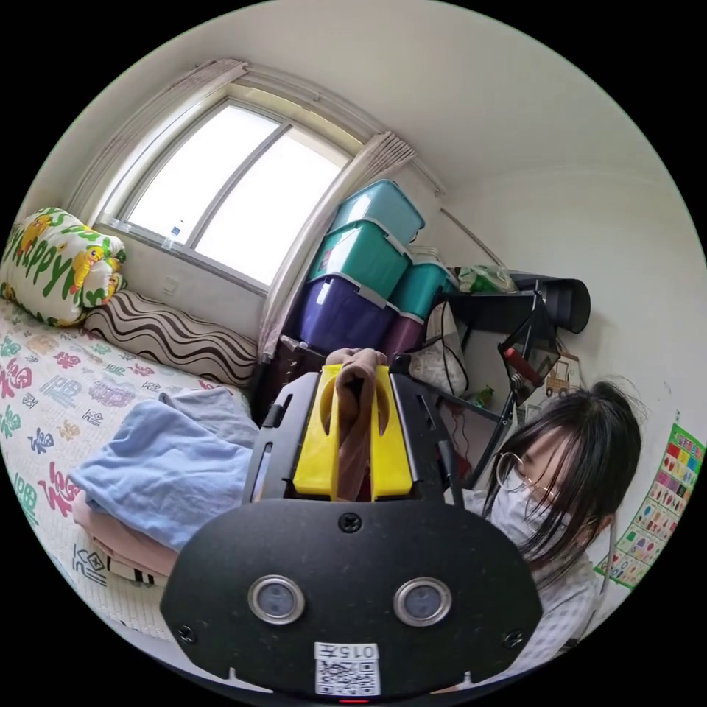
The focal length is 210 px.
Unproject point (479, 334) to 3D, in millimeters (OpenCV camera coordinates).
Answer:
(800, -167, 1203)

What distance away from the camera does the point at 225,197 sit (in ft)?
3.559

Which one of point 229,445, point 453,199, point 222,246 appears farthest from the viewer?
point 453,199

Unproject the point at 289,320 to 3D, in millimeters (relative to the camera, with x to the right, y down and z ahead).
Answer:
(-385, -228, 1145)

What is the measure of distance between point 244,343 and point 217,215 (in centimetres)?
103.9

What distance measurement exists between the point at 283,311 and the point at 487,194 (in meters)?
2.166

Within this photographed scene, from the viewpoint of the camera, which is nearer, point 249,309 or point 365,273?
point 365,273

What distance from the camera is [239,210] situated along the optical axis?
3.860ft

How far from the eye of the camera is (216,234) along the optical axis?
1.149m

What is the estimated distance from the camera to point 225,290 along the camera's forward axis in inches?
45.26

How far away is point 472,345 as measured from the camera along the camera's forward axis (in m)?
1.227

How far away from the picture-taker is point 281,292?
3.820 feet

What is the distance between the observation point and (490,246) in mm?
1300

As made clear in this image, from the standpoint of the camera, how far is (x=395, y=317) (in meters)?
1.094

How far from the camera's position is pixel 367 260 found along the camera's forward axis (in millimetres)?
933

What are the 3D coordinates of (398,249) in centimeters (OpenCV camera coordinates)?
(22.5, -58.3, 98.5)

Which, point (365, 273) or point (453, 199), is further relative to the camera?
point (453, 199)

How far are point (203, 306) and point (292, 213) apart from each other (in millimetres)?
995

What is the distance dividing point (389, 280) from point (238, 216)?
1.256 m

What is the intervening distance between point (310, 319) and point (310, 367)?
0.859 ft

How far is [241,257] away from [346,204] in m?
0.843

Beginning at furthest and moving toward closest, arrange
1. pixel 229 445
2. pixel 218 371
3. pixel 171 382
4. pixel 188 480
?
pixel 218 371
pixel 171 382
pixel 229 445
pixel 188 480

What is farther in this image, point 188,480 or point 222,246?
point 222,246
